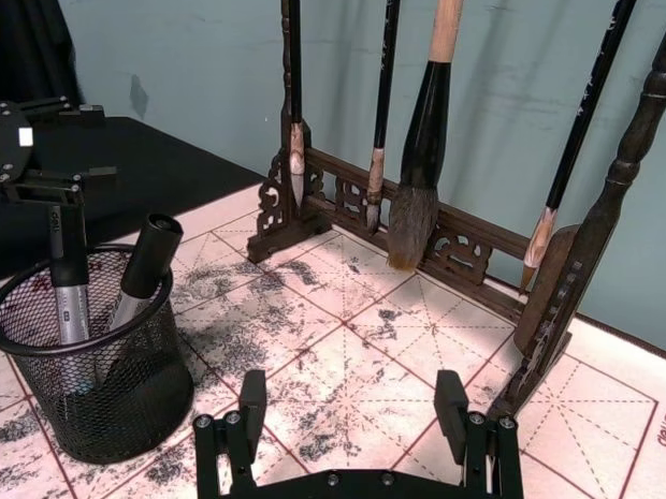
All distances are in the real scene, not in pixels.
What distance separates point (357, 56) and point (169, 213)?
269 mm

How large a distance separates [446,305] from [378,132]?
16.2 cm

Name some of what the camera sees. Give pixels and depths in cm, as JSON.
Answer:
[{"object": "pen holder", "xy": [92, 363], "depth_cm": 20.0}]

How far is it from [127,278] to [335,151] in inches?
12.23

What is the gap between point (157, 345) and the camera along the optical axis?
229 millimetres

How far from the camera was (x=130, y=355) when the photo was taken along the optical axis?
0.696 ft

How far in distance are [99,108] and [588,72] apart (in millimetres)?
383

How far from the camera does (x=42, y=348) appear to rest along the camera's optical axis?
0.612 ft

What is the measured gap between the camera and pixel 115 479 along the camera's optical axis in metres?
0.235

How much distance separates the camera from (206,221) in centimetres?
47.1

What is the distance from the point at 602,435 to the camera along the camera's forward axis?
0.865 feet

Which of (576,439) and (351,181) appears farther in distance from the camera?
(351,181)

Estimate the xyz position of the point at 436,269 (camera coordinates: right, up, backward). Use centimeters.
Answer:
(7.5, -1.5, -30.8)

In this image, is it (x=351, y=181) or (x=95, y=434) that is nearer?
(x=95, y=434)

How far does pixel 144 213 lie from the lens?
485 mm

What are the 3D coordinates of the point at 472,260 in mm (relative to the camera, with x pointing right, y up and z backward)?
(95, -7, -289)

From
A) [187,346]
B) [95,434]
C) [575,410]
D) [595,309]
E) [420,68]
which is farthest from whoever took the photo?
[420,68]

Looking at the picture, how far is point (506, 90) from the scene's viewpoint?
34.2 centimetres
